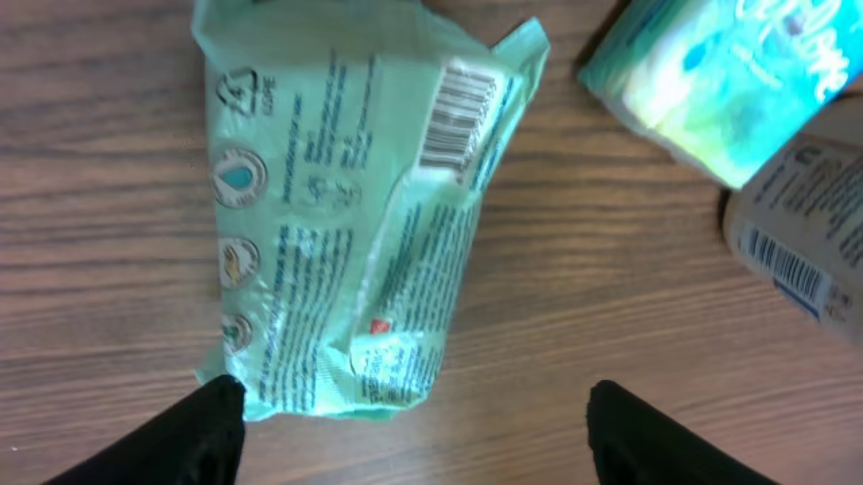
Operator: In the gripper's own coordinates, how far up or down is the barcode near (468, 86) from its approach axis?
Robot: up: 0.062 metres
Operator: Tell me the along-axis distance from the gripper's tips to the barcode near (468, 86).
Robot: 0.028 metres
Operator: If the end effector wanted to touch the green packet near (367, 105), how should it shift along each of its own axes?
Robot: left: 0.012 metres, up: 0.059 metres and forward: 0.021 metres
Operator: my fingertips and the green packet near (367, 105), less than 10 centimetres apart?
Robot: yep
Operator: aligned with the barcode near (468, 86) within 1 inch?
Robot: nope
